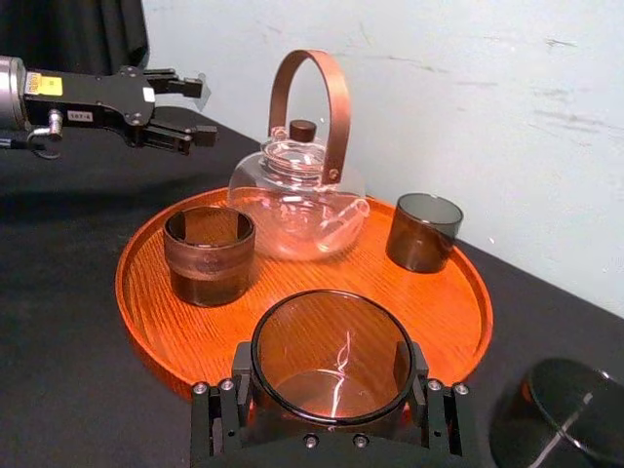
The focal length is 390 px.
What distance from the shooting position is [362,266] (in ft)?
1.284

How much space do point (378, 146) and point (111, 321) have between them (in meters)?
0.392

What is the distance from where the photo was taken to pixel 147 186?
19.54 inches

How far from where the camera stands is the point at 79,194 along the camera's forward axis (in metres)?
0.458

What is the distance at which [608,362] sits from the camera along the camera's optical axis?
0.318 m

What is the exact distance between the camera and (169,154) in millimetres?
599

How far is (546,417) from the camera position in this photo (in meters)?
0.195

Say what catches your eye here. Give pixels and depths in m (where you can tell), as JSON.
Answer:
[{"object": "glass", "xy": [331, 354]}, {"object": "tray", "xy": [445, 312], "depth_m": 0.342}]

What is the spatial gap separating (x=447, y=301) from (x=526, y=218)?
0.151 meters

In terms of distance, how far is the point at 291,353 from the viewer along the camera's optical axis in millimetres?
194

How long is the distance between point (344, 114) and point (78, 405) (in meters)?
0.280

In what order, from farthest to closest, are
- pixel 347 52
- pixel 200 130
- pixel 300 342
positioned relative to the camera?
1. pixel 347 52
2. pixel 200 130
3. pixel 300 342

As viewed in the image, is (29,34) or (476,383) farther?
(29,34)

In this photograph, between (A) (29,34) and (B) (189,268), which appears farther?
(A) (29,34)

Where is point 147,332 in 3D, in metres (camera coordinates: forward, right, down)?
(0.281, -0.122, 0.068)

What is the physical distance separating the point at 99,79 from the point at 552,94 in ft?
1.396

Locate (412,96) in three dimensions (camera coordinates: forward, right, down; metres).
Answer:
(0.474, 0.123, -0.179)

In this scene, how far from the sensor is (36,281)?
1.054 feet
